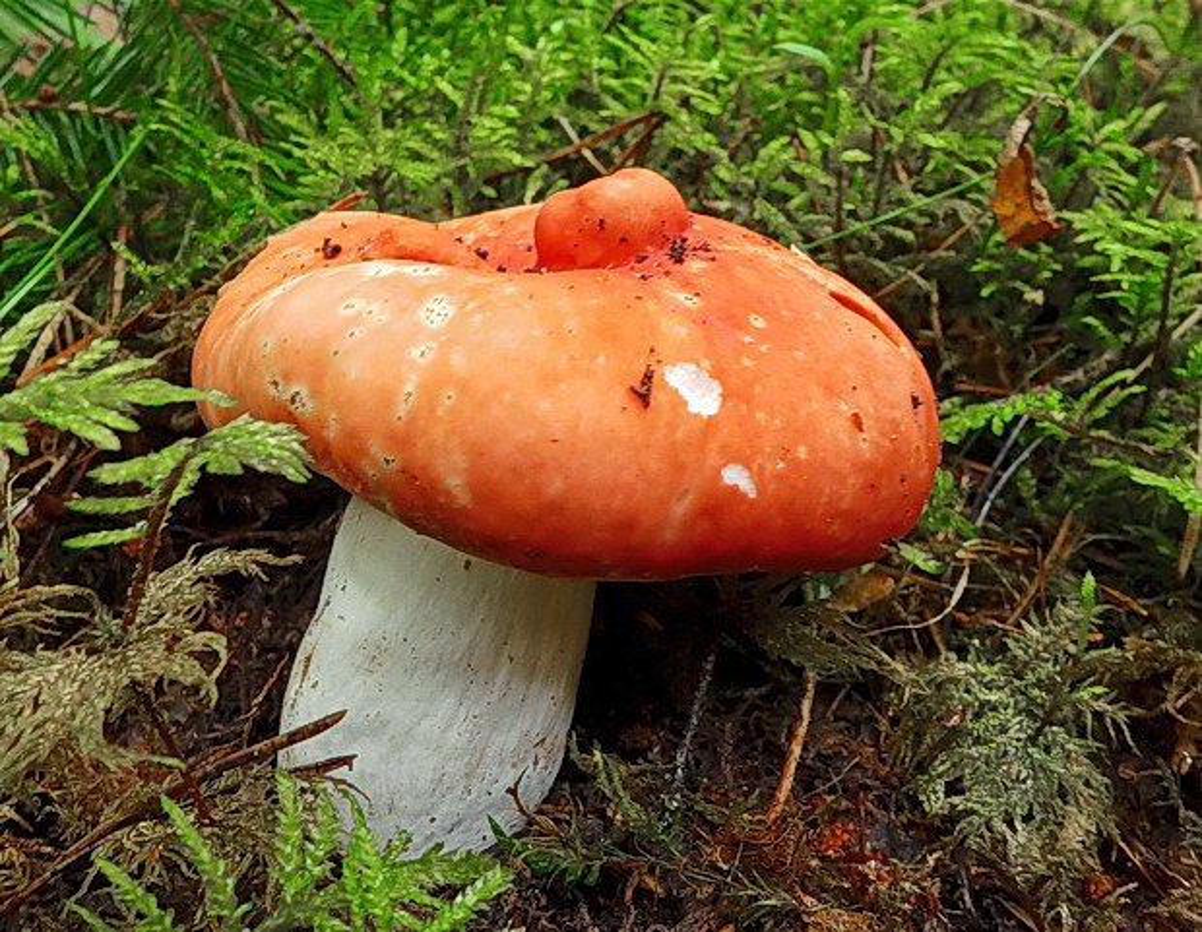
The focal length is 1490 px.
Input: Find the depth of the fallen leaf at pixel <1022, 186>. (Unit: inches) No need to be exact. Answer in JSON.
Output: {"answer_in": 10}
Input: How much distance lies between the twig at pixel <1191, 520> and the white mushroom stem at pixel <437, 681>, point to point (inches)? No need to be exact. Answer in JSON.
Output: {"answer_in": 5}
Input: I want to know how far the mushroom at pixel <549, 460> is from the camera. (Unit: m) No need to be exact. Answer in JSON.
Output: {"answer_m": 0.18}
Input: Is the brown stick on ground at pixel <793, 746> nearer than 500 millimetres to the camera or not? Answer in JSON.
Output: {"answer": true}
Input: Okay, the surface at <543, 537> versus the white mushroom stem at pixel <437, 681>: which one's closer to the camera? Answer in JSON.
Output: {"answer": "surface at <543, 537>"}
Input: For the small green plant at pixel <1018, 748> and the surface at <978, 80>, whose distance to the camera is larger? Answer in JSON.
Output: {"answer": "surface at <978, 80>"}
